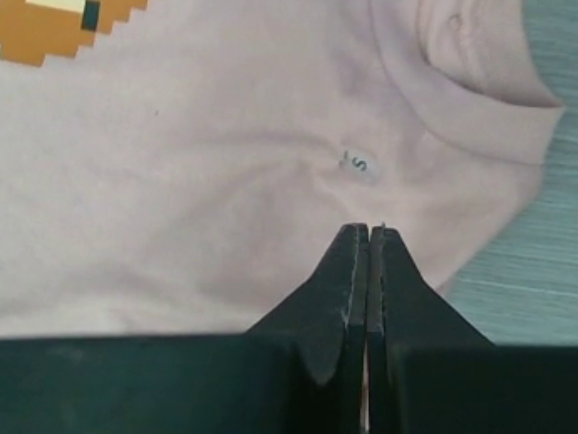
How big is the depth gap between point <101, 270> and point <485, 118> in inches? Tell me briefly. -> Point <101, 270> is 2.4 in farther back.
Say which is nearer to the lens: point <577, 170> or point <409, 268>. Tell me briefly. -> point <409, 268>
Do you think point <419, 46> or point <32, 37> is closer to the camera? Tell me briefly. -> That would be point <419, 46>.
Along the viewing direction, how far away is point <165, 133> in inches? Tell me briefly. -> Depth: 11.5 in.
